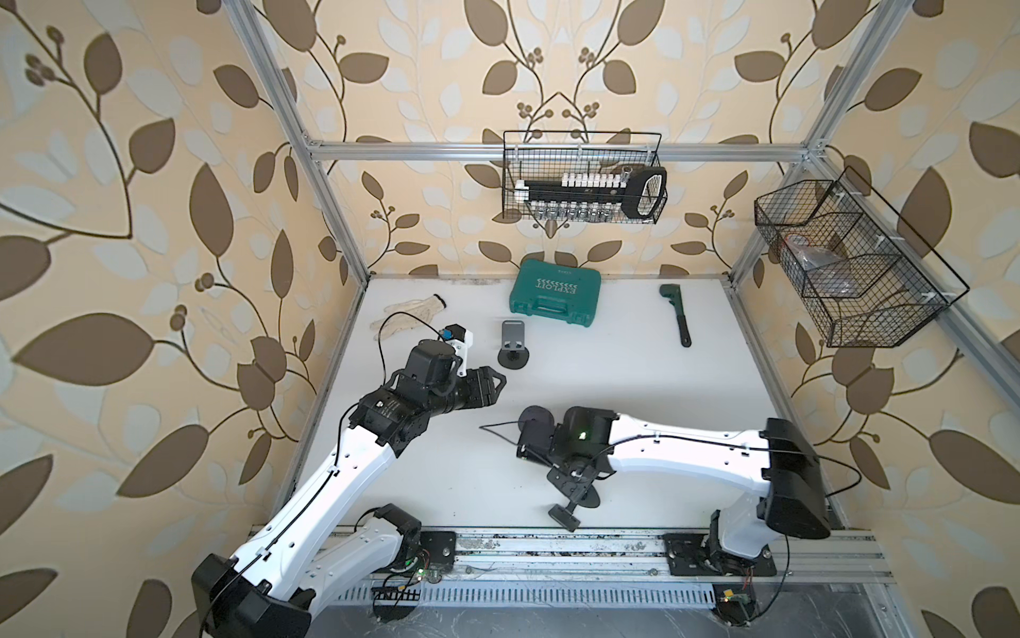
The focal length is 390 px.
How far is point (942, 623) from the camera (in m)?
0.65
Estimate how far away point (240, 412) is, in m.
0.75
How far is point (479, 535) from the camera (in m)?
0.78
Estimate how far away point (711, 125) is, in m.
0.90
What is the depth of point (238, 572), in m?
0.39
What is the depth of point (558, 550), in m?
0.77
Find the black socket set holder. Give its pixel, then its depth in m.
(586, 196), 0.850 m
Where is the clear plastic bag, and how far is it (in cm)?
(827, 274), 71.5 cm
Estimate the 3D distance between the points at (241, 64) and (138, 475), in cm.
74.2
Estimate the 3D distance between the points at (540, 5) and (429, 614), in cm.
113.1
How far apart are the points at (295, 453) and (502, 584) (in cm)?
57.4
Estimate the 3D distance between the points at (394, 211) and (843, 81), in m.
1.08
